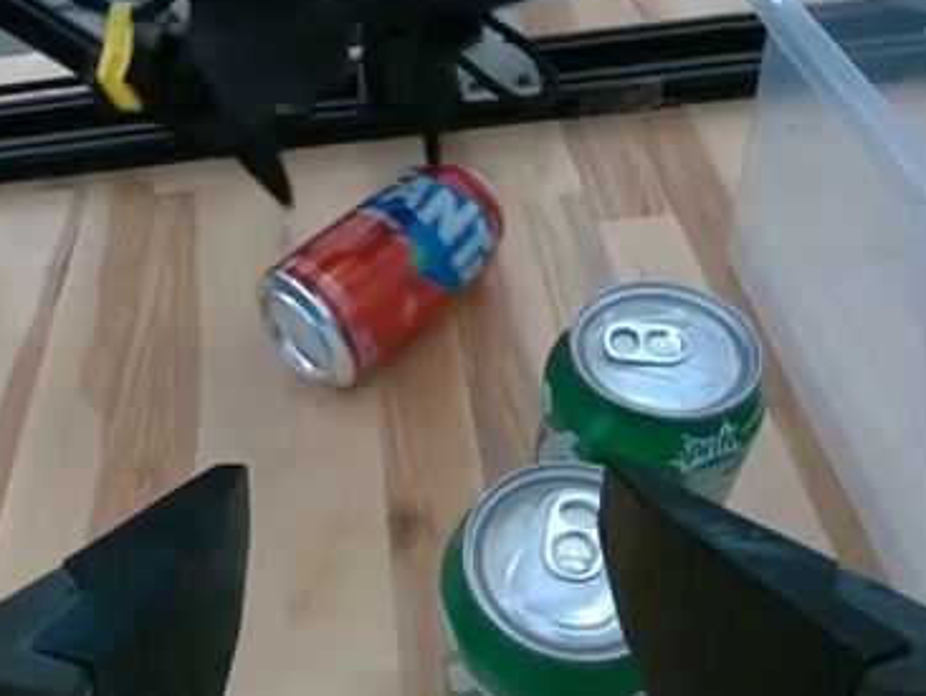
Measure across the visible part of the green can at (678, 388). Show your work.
Physical size ≈ 6.3 cm
Edge pixels: (546, 358), (763, 408)
Size in the image = √((763 − 546)² + (408 − 358)²) = 223 px
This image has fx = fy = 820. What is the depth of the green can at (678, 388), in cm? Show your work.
Depth = focal length × physical size ÷ size in the image = 820 × 6.3 ÷ 223 = 23.2 cm
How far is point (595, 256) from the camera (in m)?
0.448
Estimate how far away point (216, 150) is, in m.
0.548
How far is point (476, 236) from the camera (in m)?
0.407
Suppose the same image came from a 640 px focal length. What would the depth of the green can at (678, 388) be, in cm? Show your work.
Depth = focal length × physical size ÷ size in the image = 640 × 6.3 ÷ 223 = 18.1 cm
